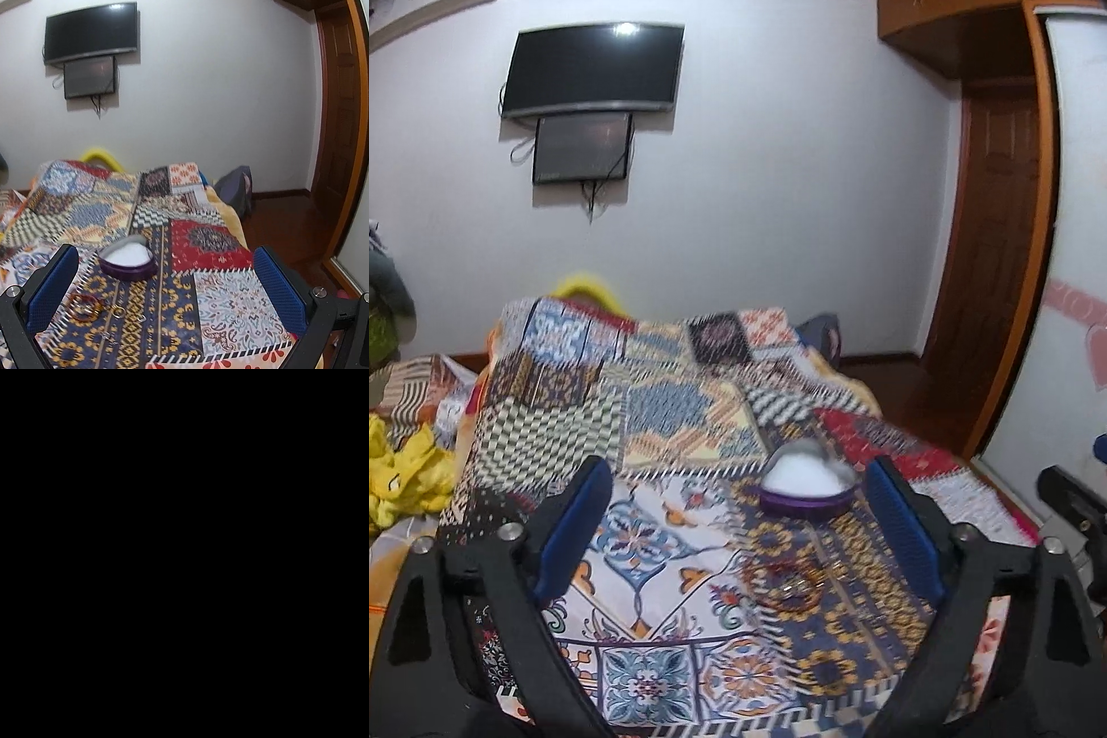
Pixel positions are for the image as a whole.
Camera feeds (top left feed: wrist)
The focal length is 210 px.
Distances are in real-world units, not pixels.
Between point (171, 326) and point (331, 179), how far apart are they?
79.10 inches

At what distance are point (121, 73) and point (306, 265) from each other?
1.843m

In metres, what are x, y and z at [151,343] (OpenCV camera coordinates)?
(-0.035, 0.192, 0.197)

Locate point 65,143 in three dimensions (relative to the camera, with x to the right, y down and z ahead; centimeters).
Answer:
(-94.2, -33.5, 144.6)

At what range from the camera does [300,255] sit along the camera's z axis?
1.223 metres

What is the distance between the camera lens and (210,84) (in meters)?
1.492

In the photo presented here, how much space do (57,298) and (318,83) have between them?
233.8 centimetres

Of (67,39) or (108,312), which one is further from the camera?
(67,39)

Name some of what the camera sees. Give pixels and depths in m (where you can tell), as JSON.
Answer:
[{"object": "patchwork bed cover", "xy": [225, 293], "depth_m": 0.272}, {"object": "purple heart-shaped box", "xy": [127, 264], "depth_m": 0.328}, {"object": "TV", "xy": [91, 33], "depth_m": 1.116}, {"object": "small ring", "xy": [119, 311]}]

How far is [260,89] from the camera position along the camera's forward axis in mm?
1570

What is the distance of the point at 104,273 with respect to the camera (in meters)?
0.327

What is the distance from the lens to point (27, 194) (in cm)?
89.2

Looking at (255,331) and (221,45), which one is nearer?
(255,331)

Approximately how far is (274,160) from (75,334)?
196.7 centimetres

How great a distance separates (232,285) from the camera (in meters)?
0.292

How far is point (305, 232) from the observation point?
4.804 feet

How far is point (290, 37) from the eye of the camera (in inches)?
55.98

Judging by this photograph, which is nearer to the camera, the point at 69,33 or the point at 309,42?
the point at 69,33
